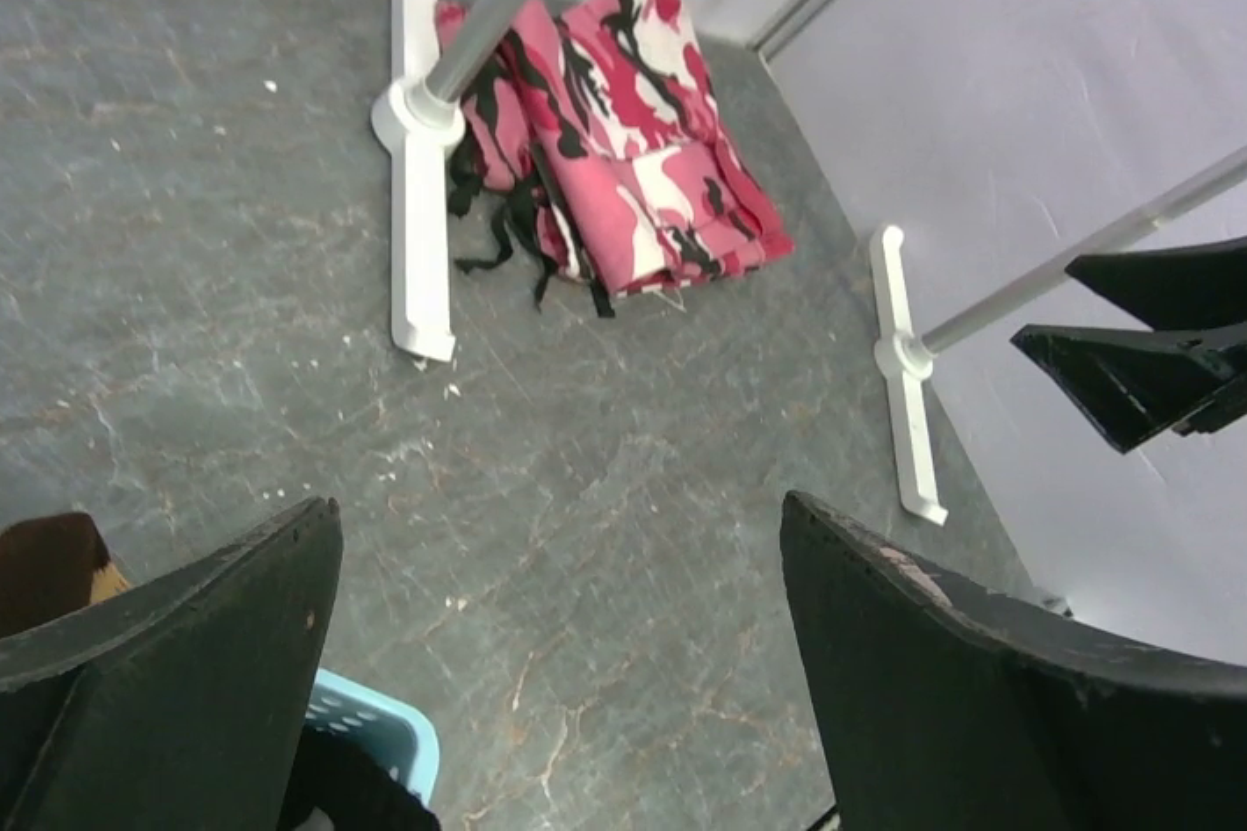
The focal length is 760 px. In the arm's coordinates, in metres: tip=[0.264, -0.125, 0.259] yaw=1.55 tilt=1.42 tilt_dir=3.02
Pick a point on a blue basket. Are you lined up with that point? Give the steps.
Blue basket: pixel (355, 712)
Spot straight below the gripper: (259, 690)
Gap right in the picture ≈ 0.023 m
Gap up in the picture ≈ -0.016 m
Picture right, in the arm's axes = (cos(yaw), sin(yaw)) = (cos(1.55), sin(1.55)) = (0.021, 1.000)
Picture up, in the arm's axes = (-sin(yaw), cos(yaw)) = (-1.000, 0.021)
Move = gap right × picture right + gap up × picture up = 0.023 × (0.021, 1.000) + (-0.016) × (-1.000, 0.021) = (0.016, 0.023) m
New position = tip + move = (0.264, -0.125) + (0.016, 0.023) = (0.280, -0.102) m
Length of the move = √(0.016² + 0.023²) = 0.028 m
Lined up (within 0.02 m)? 0.028 ≥ 0.02, so no
